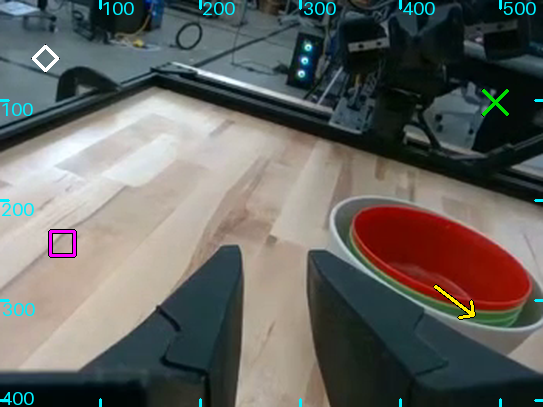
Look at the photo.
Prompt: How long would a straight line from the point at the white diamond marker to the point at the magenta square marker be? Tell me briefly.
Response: Best guess: 320.0 cm.

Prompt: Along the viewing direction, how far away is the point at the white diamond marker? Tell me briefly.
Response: Approximately 314.2 cm.

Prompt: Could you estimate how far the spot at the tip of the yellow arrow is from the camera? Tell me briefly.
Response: It's about 30.4 cm away.

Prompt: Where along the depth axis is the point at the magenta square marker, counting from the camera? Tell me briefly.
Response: Looks like 39.8 cm.

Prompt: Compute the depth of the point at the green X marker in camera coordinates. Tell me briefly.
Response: The camera is 110.4 cm from the point at the green X marker.

